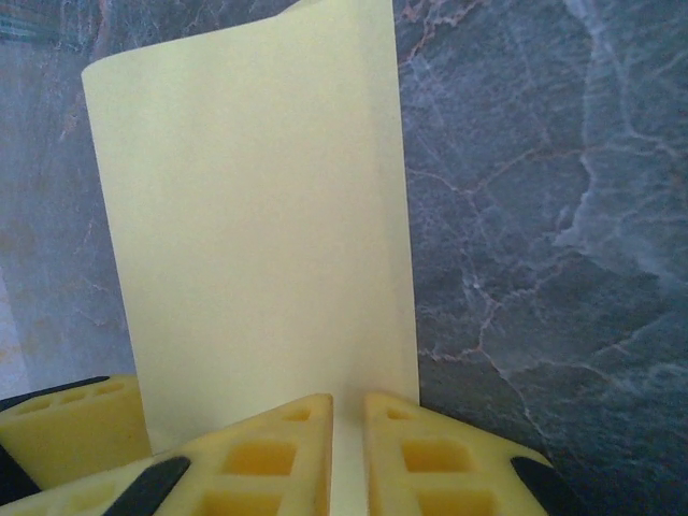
The actual distance between the spot at pixel column 393, row 242 and the spot at pixel column 245, row 460 is close to 4.6 cm.
Measured from the camera, the spot at pixel column 528, row 401 is 6.8 cm away.
Along the camera's viewing axis, the spot at pixel column 401, row 19 is 7.0 cm out.
